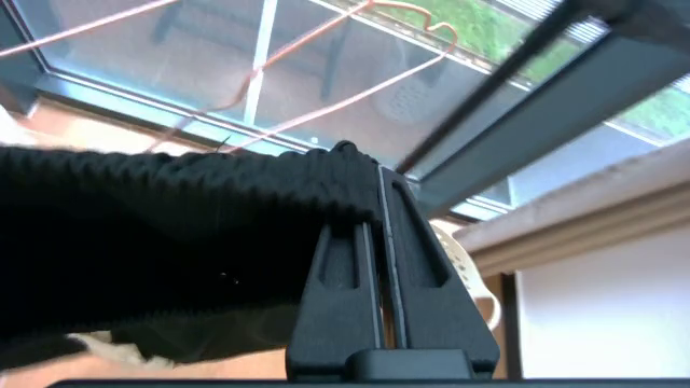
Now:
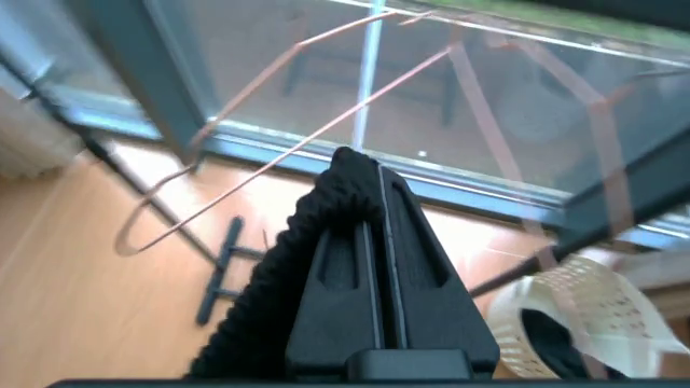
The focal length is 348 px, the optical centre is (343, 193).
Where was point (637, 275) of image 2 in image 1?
[466, 240]
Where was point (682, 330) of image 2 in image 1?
[494, 285]
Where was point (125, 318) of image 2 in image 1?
out of view
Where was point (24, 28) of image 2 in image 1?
out of view
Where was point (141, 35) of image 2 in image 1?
out of view
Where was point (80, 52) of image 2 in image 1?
out of view
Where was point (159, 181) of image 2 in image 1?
out of view
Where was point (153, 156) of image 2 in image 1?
out of view
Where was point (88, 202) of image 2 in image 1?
out of view
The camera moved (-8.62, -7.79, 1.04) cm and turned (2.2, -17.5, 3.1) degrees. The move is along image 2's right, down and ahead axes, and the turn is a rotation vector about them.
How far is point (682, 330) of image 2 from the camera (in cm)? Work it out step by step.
In image 1: (494, 285)
Lens distortion: too large to triangulate
Depth by eye ≈ 122.7 cm
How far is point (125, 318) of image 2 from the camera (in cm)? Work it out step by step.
In image 1: out of view, so can't triangulate
Depth by eye ≈ 116.9 cm
